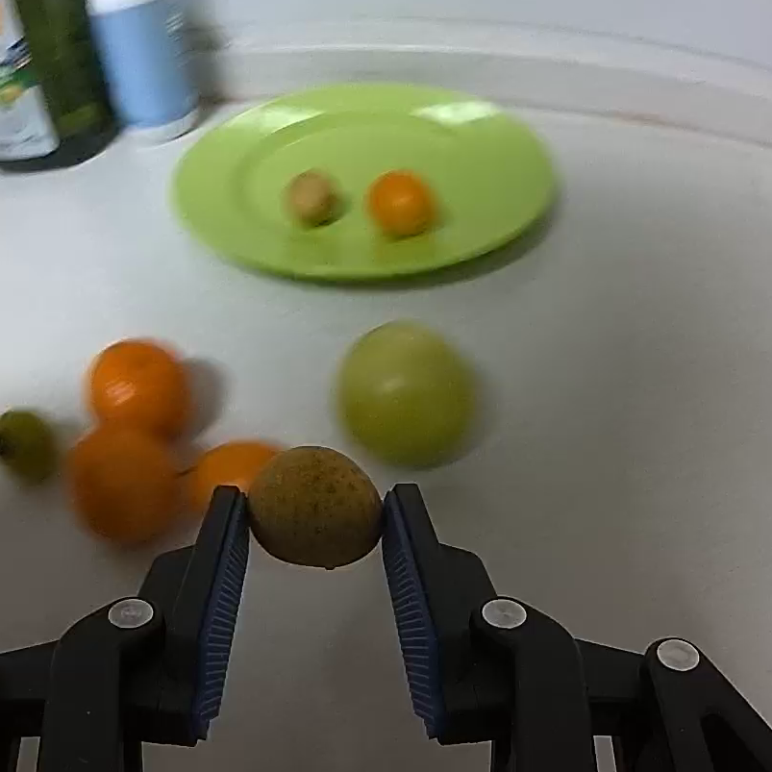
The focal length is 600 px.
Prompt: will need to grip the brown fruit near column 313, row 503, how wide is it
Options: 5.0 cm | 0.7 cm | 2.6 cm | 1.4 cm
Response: 2.6 cm

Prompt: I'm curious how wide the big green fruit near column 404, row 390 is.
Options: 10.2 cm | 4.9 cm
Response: 4.9 cm

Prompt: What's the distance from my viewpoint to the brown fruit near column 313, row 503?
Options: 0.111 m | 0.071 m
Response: 0.111 m

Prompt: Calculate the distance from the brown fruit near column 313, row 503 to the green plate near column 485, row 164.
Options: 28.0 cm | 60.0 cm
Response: 28.0 cm

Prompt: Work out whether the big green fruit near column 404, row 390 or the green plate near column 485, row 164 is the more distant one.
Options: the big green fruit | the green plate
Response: the green plate

